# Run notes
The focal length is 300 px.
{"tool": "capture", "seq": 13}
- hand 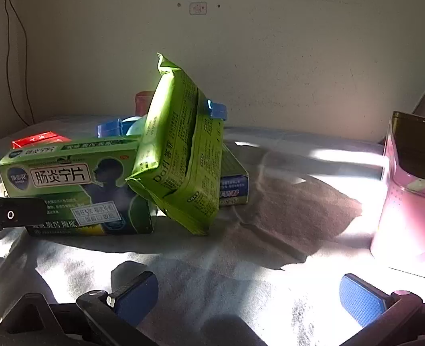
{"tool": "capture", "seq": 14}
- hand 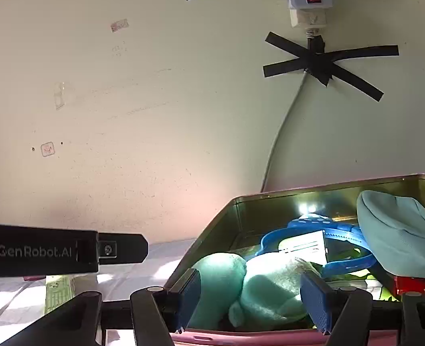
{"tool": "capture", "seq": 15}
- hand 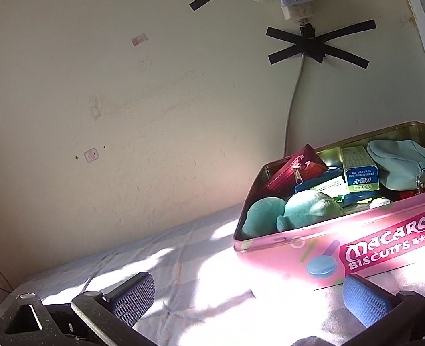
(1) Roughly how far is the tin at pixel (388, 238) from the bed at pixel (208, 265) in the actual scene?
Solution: 25.2cm
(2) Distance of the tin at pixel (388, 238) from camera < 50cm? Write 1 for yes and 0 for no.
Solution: 1
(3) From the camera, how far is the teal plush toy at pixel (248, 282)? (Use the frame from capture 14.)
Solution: 20.5cm
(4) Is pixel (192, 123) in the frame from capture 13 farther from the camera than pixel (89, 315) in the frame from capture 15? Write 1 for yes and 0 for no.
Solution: 1
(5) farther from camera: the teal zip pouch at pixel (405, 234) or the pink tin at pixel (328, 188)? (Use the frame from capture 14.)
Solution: The pink tin
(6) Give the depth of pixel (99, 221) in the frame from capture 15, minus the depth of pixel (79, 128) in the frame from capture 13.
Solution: 10.7cm
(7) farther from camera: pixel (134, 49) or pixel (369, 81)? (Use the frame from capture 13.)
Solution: Pixel (134, 49)
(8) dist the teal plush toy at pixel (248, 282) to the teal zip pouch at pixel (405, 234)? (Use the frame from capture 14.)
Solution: 13.1cm
